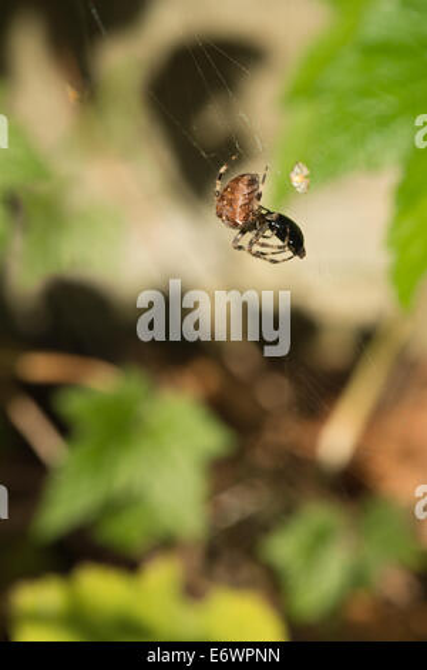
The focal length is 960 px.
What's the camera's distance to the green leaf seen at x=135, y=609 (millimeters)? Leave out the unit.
216
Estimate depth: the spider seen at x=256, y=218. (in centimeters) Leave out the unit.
17.5
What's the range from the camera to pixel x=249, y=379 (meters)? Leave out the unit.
0.307
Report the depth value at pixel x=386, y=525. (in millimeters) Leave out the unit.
257
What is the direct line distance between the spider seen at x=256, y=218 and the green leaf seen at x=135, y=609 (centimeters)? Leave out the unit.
9.6
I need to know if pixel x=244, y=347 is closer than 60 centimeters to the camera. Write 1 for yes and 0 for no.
1
